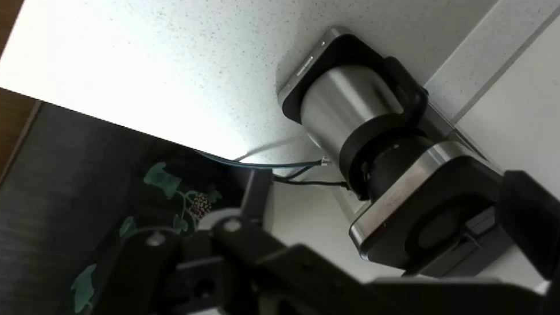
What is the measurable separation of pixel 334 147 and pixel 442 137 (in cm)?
15.9

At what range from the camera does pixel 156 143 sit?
1162mm

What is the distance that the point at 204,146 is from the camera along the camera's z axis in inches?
29.00

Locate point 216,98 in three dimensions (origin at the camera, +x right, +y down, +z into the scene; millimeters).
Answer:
(-102, -96, 682)

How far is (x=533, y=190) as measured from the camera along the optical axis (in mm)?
135

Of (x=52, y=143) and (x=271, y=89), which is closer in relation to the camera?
(x=271, y=89)

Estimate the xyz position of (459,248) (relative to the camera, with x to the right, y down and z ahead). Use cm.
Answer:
(22.8, 11.6, 52.3)

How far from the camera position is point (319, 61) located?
0.65 metres

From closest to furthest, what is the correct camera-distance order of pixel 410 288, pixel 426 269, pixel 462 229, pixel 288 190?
1. pixel 410 288
2. pixel 462 229
3. pixel 426 269
4. pixel 288 190

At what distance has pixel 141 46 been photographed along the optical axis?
58.8 centimetres

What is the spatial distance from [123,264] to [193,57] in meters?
0.56

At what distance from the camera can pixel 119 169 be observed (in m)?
1.19

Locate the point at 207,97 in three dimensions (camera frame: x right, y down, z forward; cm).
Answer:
(-11.4, -9.7, 67.5)

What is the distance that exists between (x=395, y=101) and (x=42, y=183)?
0.98 m

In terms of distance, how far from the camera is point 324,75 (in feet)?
2.18

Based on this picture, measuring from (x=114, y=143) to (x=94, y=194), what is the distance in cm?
19.2

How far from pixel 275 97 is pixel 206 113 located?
0.12 meters

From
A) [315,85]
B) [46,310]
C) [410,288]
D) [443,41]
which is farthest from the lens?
[46,310]

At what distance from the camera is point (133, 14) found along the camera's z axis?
557mm

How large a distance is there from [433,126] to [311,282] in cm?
55.5

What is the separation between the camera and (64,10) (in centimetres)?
52.8

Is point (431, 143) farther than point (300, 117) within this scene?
No
